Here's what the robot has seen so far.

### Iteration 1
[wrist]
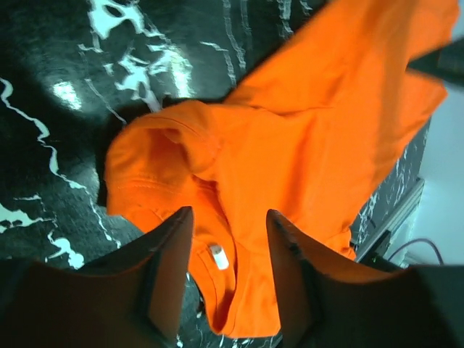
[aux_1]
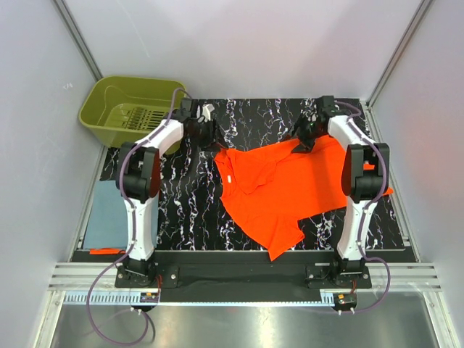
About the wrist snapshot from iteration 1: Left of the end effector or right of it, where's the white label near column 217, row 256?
Left.


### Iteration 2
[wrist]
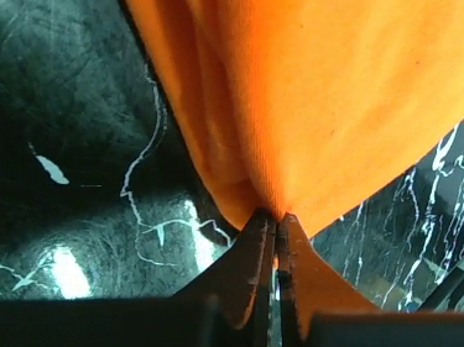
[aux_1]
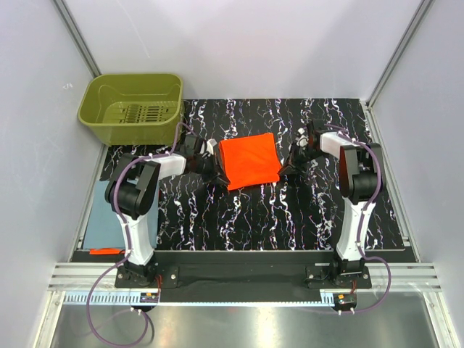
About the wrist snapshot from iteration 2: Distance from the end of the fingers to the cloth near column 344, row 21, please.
64 millimeters.

